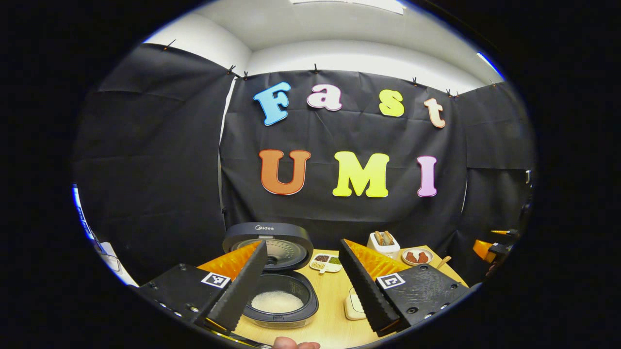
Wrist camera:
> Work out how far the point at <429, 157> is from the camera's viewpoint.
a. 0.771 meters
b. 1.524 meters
a
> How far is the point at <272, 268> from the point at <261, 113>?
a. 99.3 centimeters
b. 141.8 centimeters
a
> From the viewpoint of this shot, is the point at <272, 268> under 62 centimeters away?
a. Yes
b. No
a
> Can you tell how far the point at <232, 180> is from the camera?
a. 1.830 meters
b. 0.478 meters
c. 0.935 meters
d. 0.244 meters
c
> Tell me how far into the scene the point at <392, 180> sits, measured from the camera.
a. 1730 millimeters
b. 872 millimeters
b
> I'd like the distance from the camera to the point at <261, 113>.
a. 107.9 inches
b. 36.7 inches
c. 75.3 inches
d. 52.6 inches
b
